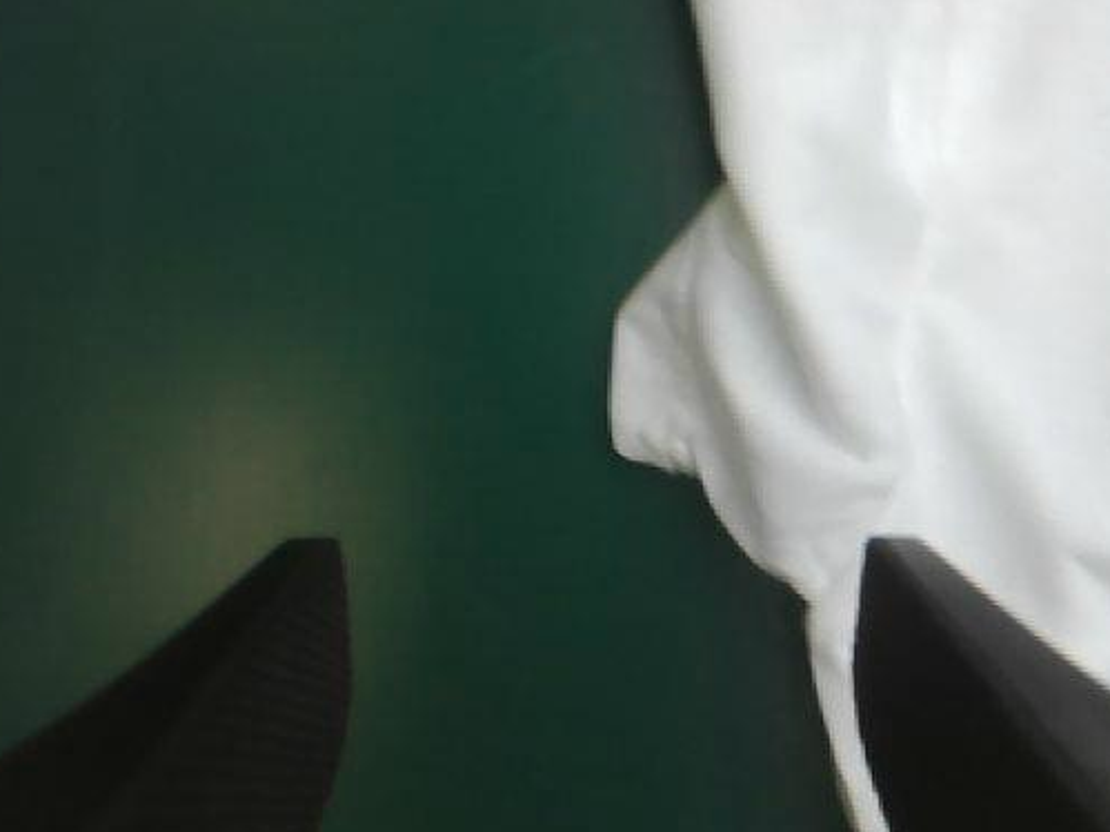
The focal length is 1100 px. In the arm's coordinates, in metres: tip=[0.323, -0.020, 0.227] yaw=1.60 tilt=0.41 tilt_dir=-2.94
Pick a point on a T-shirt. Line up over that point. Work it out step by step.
T-shirt: at (986, 308)
Going straight down, the gripper lands at: (652, 480)
Error right in the picture ≈ 0.081 m
Error up in the picture ≈ 0.039 m
Picture right, in the arm's axes = (cos(yaw), sin(yaw)) = (cos(1.60), sin(1.60)) = (-0.029, 1.000)
Picture up, in the arm's axes = (-sin(yaw), cos(yaw)) = (-1.000, -0.029)
Move = error right · picture right + error up · picture up = 0.081 · (-0.029, 1.000) + 0.039 · (-1.000, -0.029) = (-0.041, 0.080) m
Goal = tip + move = (0.323, -0.020) + (-0.041, 0.080) = (0.282, 0.060) m
Distance to move = √((-0.041)² + 0.080²) = 0.090 m
Already lined up (within 0.02 m)? 0.090 ≥ 0.02, so no
